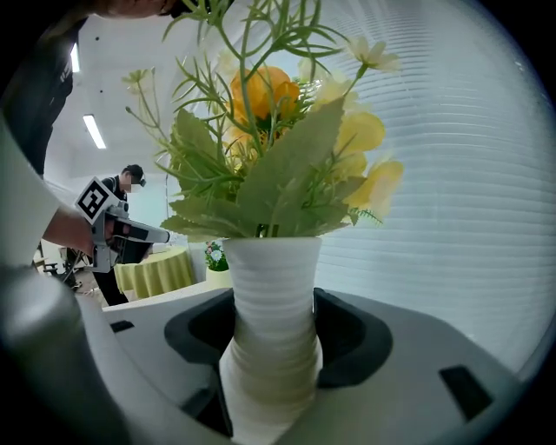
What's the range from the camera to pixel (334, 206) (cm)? It's roughly 8.4 centimeters from the lens.
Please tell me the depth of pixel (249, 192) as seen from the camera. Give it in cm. The depth is 7.3 centimeters.
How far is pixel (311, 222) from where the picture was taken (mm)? 84 millimeters or so.
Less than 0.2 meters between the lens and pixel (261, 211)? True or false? true
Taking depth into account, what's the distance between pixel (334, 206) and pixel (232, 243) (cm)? My estimate is 7.0 centimeters.
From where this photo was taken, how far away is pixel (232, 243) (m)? Close to 0.074 meters.
